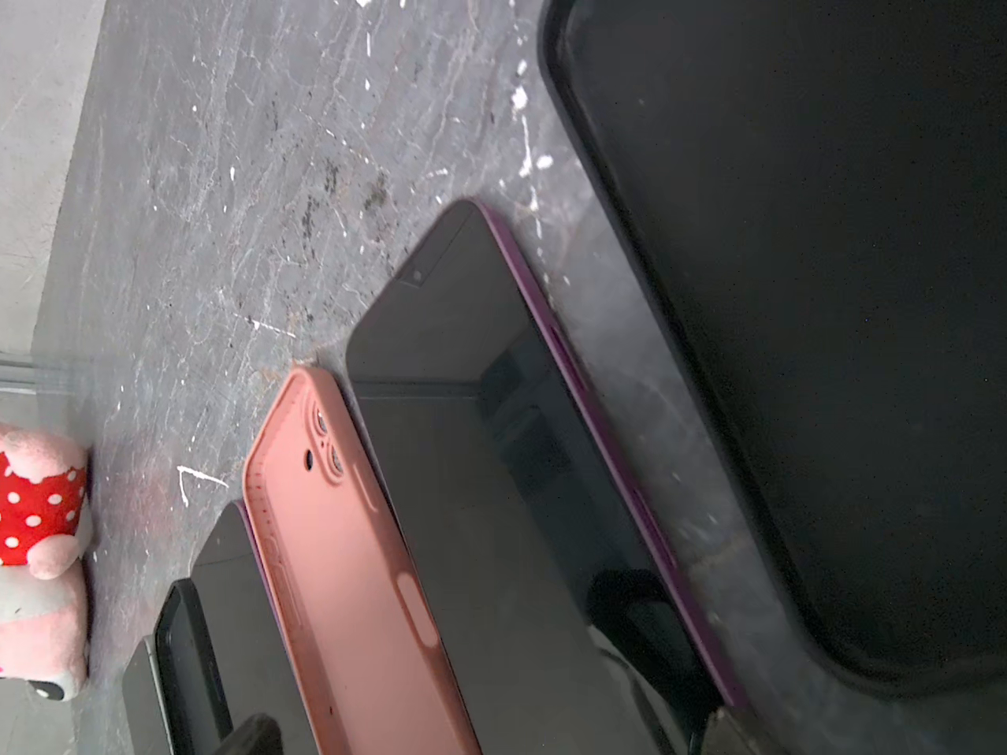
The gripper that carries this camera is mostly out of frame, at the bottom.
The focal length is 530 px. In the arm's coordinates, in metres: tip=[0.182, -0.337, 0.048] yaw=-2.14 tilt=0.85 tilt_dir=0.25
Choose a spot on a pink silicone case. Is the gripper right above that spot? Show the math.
Pink silicone case: at (358, 589)
Spot straight below the gripper: (601, 687)
Error right in the image ~ -0.097 m
Error up in the image ~ 0.012 m
Image right, in the arm's axes = (cos(yaw), sin(yaw)) = (cos(-2.14), sin(-2.14)) = (-0.539, -0.842)
Image up, in the arm's axes = (-sin(yaw), cos(yaw)) = (0.842, -0.539)
Move = error right * image right + error up * image up = -0.097 * (-0.539, -0.842) + 0.012 * (0.842, -0.539) = (0.062, 0.075) m
Target = tip + move = (0.182, -0.337) + (0.062, 0.075) = (0.244, -0.262) m
Distance to move = sqrt(0.062**2 + 0.075**2) = 0.097 m
Lined up (within 0.02 m)? 0.097 >= 0.02, so no
